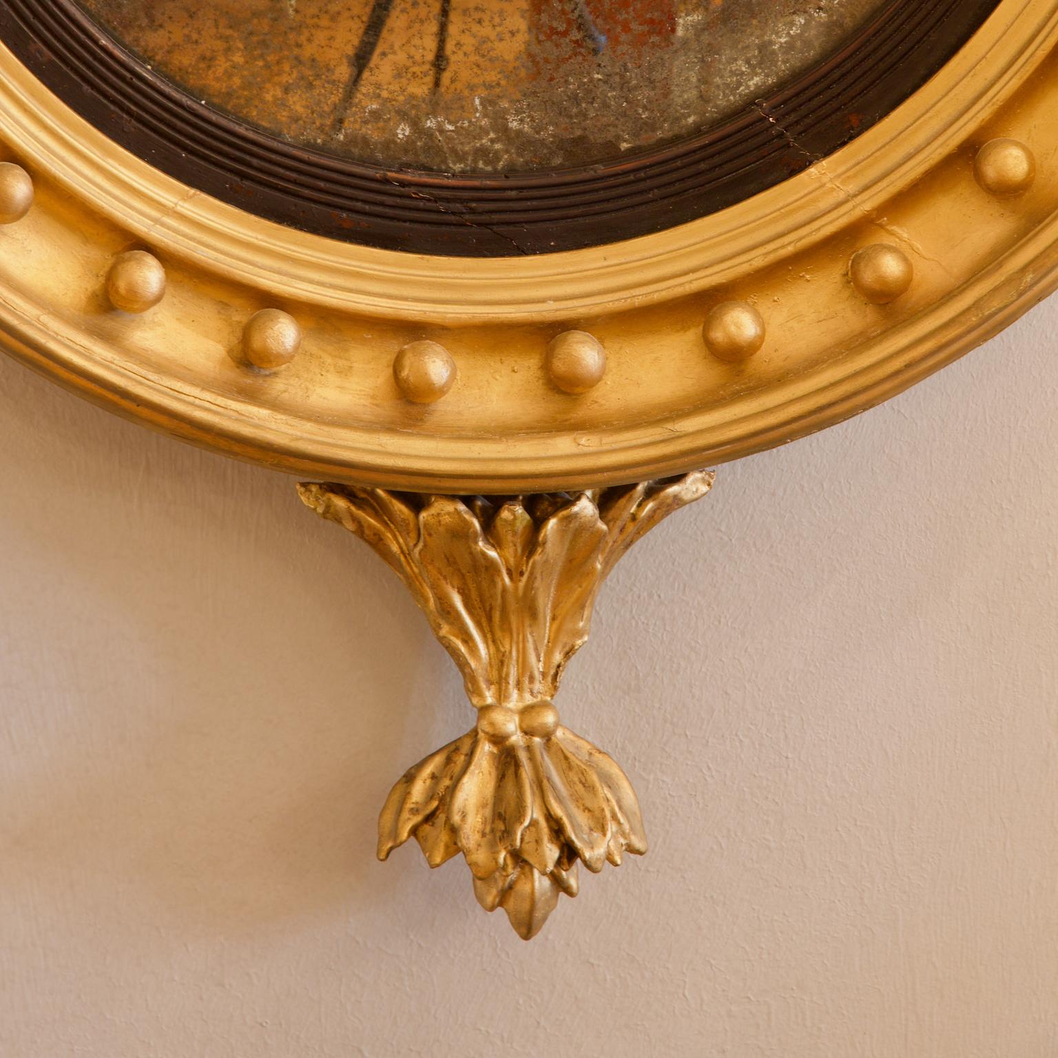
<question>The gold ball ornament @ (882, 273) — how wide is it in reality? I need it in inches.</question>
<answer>Maybe 1.0 in.</answer>
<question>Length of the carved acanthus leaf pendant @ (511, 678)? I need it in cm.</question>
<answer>close to 17.3 cm</answer>
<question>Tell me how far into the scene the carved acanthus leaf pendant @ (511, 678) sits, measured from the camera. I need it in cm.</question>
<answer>I'd estimate 70.3 cm.</answer>
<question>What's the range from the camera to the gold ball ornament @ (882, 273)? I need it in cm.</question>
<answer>Looks like 68.1 cm.</answer>
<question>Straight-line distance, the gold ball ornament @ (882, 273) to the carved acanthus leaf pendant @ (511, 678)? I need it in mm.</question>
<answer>Close to 211 mm.</answer>
